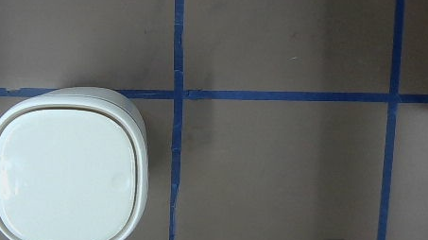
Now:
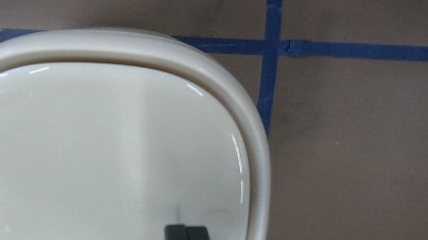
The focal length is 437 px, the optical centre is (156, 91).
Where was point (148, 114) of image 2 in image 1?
[88, 133]
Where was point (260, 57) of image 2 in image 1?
[172, 100]
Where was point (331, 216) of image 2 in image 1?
[223, 197]
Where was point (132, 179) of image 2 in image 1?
[82, 162]
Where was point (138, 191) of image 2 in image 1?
[85, 168]
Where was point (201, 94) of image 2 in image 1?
[111, 123]
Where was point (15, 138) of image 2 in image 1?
[29, 145]
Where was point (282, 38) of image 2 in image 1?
[184, 89]
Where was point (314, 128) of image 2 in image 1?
[208, 142]
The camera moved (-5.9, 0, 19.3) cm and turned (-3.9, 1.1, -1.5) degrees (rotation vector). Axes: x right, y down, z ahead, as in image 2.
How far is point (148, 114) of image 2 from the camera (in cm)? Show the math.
In image 1: (88, 133)
Lens distortion: small
With the camera's turn undone = (88, 133) rotated by (3.9, -1.1, 1.5) degrees = (79, 101)
Disparity in x = 79 − 148 = -69 px
Pixels from centre = 79 − 156 = -77 px
Depth = (focal length × move right − pixels from centre × move ahead) ÷ disparity = (437 × (-5.9) − (-77) × 19.3) ÷ (-69) = (-2578.3 − (-1486.1)) ÷ (-69) = -1092.2 ÷ (-69) = 15.8 cm
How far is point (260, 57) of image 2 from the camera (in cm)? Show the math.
In image 1: (172, 100)
Lens distortion: small
With the camera's turn undone = (172, 100) rotated by (3.9, -1.1, 1.5) degrees = (164, 71)
Disparity in x = 164 − 260 = -96 px
Pixels from centre = 164 − 156 = 8 px
Depth = (focal length × move right − pixels from centre × move ahead) ÷ disparity = (437 × (-5.9) − 8 × 19.3) ÷ (-96) = (-2578.3 − 154.4) ÷ (-96) = -2732.7 ÷ (-96) = 28.5 cm
